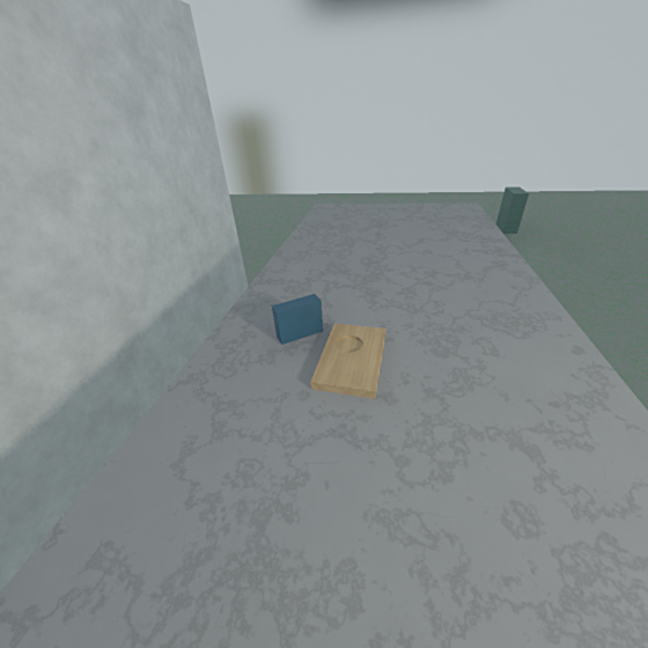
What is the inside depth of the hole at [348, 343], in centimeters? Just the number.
0.5
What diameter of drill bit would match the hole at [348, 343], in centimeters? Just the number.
3.5
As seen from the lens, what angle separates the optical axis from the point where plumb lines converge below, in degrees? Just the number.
56
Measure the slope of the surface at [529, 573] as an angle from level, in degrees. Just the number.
0
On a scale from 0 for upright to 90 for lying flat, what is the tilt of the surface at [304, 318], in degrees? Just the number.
0
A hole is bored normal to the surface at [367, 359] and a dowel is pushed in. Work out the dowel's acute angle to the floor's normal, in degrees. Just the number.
0
